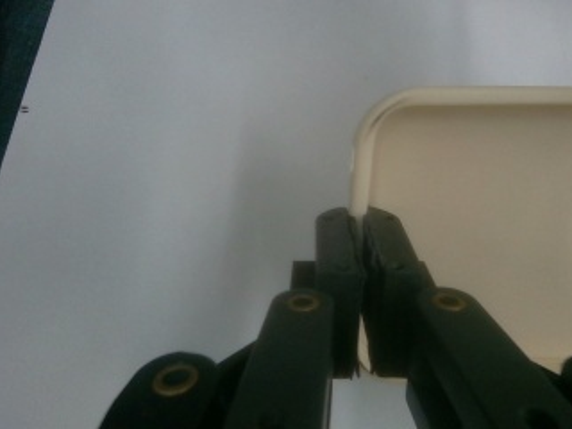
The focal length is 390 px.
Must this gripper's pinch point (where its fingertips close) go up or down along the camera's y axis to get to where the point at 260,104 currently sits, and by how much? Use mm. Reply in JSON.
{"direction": "up", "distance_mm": 58}

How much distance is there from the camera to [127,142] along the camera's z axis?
16.8 cm

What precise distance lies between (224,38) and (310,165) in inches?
2.87

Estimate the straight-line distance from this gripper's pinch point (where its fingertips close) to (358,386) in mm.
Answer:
83

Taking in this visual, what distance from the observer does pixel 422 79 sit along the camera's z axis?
0.202 meters

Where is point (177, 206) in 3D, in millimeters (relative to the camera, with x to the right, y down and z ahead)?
(-44, -3, 166)

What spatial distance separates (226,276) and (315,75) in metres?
0.105

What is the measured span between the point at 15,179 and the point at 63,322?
5.8 centimetres

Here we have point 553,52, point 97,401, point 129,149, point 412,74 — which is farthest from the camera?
point 553,52

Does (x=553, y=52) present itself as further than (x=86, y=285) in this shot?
Yes

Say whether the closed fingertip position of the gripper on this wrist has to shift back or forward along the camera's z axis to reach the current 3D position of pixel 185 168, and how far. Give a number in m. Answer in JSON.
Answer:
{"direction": "forward", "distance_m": 0.059}

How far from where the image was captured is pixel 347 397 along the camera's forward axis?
0.159 metres

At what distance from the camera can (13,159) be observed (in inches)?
6.27

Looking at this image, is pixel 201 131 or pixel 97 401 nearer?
pixel 97 401

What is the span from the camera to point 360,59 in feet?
0.649

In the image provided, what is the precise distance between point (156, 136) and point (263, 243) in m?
0.065

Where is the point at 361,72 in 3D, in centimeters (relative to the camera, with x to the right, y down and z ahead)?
(3.9, -7.3, 19.6)

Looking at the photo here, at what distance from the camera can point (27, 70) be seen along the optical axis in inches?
8.72

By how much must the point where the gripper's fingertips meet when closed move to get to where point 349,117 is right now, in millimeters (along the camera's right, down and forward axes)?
(13, -54, 78)

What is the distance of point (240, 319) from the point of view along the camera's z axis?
0.525 feet

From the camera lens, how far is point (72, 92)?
169mm

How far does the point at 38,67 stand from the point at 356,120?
0.456 feet

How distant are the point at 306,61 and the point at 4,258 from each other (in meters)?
0.151

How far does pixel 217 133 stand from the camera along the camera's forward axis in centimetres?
17.6

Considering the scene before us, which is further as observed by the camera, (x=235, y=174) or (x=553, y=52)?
(x=553, y=52)

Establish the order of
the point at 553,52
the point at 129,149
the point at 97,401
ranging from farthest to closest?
1. the point at 553,52
2. the point at 129,149
3. the point at 97,401

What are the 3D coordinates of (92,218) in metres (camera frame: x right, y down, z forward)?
(-0.076, 0.002, 0.160)
